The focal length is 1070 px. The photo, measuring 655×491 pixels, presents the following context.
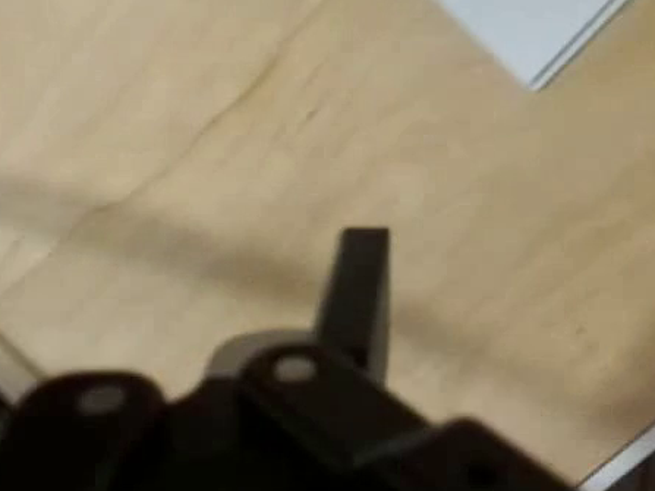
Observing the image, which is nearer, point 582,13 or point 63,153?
point 582,13

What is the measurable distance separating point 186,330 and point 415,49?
149 mm

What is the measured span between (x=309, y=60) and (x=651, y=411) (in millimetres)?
171

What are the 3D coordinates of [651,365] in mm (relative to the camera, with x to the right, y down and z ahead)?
(112, 42, 366)

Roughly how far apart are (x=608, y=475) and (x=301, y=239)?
141 mm

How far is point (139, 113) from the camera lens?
0.404 m

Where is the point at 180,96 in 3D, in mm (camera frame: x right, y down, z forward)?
(-52, -54, 395)

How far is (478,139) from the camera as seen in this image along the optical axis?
0.359 m

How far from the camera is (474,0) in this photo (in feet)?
1.118

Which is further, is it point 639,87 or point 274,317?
point 274,317

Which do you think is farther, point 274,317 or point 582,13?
point 274,317

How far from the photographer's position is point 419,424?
0.107m

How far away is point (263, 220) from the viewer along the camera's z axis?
0.401 meters

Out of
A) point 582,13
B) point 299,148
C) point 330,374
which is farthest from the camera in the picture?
point 299,148

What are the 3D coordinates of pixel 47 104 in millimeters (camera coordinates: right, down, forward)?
(-102, -53, 417)

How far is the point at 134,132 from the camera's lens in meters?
0.408

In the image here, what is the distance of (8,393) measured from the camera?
0.471 metres

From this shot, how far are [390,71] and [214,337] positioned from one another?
0.432ft

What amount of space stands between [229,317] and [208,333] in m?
0.012

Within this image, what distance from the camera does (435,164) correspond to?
36.8cm

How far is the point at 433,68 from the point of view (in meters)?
0.355

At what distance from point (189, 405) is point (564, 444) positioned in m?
0.293

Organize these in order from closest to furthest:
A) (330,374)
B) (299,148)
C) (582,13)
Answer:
(330,374)
(582,13)
(299,148)
